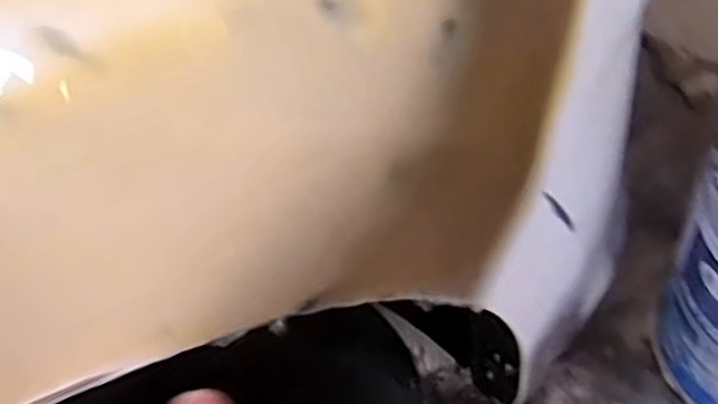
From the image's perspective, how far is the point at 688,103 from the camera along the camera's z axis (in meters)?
1.068

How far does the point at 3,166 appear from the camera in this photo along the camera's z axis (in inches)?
8.13

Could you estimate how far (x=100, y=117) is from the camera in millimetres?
213

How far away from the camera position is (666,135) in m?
1.024

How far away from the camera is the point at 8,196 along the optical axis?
21.2 cm

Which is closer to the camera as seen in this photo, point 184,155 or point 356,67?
point 184,155

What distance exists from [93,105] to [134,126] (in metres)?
0.012

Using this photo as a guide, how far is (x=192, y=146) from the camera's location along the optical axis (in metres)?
0.228

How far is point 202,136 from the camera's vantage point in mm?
229

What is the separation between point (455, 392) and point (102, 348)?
0.667m

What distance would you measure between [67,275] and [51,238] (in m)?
0.012

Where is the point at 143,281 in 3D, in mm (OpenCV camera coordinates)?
(-61, 24, 241)

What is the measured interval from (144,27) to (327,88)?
60 mm

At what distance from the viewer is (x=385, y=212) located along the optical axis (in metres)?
0.301

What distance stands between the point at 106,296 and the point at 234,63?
7.6cm

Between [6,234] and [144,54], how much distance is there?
58mm

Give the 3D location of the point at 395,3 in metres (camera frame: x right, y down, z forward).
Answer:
(0.013, -0.067, 0.273)

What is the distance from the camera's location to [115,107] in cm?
21.4

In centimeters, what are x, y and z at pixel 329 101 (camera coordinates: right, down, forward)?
(-0.8, -3.2, 25.6)
